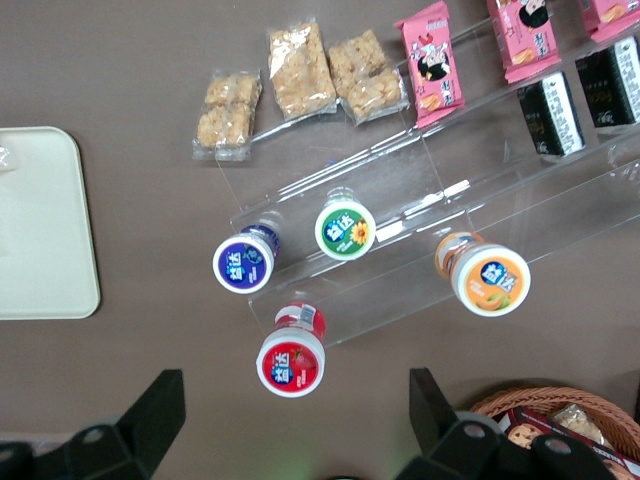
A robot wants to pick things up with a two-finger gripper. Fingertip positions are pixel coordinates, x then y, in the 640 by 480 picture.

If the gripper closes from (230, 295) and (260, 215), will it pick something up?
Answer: Yes

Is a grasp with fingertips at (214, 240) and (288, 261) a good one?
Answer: Yes

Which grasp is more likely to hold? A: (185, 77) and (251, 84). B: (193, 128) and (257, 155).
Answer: B

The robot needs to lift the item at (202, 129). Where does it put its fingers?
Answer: [[197, 113], [262, 120]]

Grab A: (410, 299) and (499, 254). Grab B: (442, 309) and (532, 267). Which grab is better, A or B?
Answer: B

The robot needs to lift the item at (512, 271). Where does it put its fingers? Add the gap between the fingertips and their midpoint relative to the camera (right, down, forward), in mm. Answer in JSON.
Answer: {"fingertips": [[449, 307], [509, 235]], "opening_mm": 77, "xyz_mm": [128, 26, 318]}

